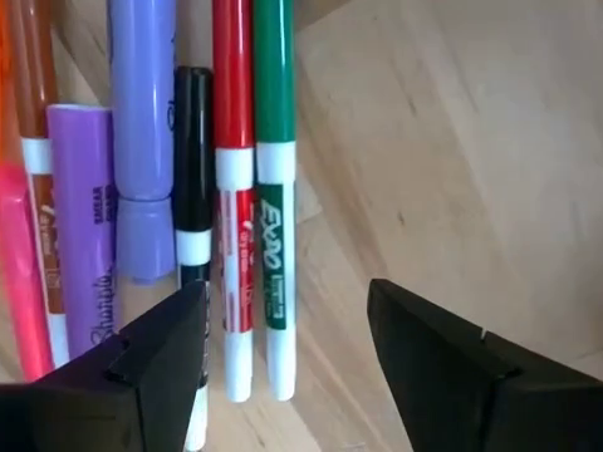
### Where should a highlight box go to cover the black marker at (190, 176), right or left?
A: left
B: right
A

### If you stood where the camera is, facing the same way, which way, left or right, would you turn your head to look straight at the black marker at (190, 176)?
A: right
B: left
B

